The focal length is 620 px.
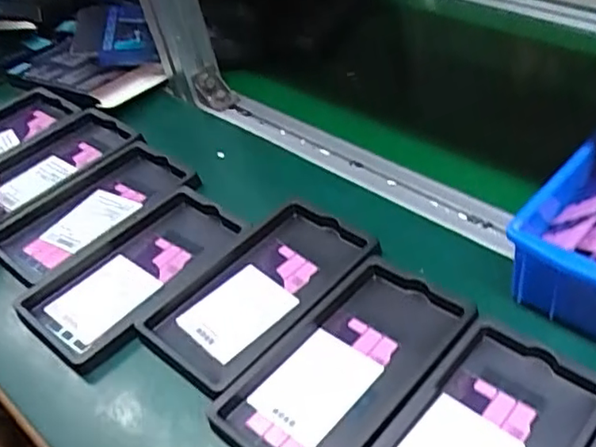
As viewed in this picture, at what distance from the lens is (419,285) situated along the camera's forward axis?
1.368ft

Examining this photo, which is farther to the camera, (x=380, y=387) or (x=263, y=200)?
(x=263, y=200)

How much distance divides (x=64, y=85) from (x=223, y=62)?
0.546 ft

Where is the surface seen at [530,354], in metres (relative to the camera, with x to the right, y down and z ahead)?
(0.141, 0.080, 0.361)

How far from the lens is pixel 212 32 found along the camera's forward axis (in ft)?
2.186

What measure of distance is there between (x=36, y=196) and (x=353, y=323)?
12.78 inches

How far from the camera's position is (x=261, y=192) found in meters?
0.604

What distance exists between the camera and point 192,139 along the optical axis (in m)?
0.639

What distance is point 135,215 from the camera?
0.521 m

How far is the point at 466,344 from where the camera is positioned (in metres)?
0.371

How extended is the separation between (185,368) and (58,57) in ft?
1.499

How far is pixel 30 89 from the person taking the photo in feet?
2.304

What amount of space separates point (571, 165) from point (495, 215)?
0.084m

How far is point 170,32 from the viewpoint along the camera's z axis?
638 millimetres

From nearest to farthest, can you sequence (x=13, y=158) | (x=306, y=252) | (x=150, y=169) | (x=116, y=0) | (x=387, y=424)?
(x=387, y=424)
(x=306, y=252)
(x=150, y=169)
(x=13, y=158)
(x=116, y=0)

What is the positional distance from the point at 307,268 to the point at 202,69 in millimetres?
271

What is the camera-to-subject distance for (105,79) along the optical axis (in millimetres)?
685

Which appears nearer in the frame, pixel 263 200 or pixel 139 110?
pixel 263 200

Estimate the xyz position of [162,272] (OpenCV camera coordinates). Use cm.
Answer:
(-10.2, 3.7, 48.6)

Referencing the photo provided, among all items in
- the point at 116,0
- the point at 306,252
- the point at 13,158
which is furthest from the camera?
the point at 116,0

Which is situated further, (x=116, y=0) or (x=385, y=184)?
(x=116, y=0)

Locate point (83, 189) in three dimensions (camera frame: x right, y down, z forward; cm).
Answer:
(-18.6, -3.0, 57.1)

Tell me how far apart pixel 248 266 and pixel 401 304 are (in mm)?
118
